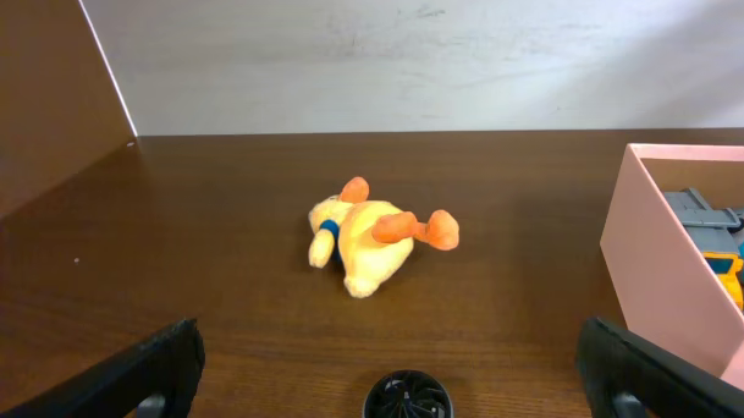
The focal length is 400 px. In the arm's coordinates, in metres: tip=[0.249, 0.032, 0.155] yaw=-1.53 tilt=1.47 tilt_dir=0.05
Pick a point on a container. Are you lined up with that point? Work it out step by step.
Container: at (666, 265)
Where the gripper would land if lowered straight down: below the picture
Offset right in the picture: about 0.160 m
Offset up in the picture: about 0.118 m
Picture right, in the arm's axes = (cos(yaw), sin(yaw)) = (cos(-1.53), sin(-1.53)) = (0.041, -0.999)
Picture up, in the arm's axes = (-sin(yaw), cos(yaw)) = (0.999, 0.041)
Move = offset right * picture right + offset up * picture up = 0.160 * (0.041, -0.999) + 0.118 * (0.999, 0.041) = (0.124, -0.155) m
Goal = tip + move = (0.249, 0.032) + (0.124, -0.155) = (0.373, -0.123) m
Distance to move = sqrt(0.124^2 + (-0.155)^2) = 0.198 m
Lined up (within 0.02 m)? 0.198 >= 0.02, so no
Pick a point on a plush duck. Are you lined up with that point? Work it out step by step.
Plush duck: at (368, 237)
Where the gripper would land if lowered straight down: below the picture
Offset right in the picture: about -0.026 m
Offset up in the picture: about 0.192 m
Picture right, in the arm's axes = (cos(yaw), sin(yaw)) = (cos(-1.53), sin(-1.53)) = (0.041, -0.999)
Picture up, in the arm's axes = (-sin(yaw), cos(yaw)) = (0.999, 0.041)
Move = offset right * picture right + offset up * picture up = -0.026 * (0.041, -0.999) + 0.192 * (0.999, 0.041) = (0.191, 0.034) m
Goal = tip + move = (0.249, 0.032) + (0.191, 0.034) = (0.440, 0.066) m
Distance to move = sqrt(0.191^2 + 0.034^2) = 0.194 m
Lined up (within 0.02 m)? 0.194 >= 0.02, so no
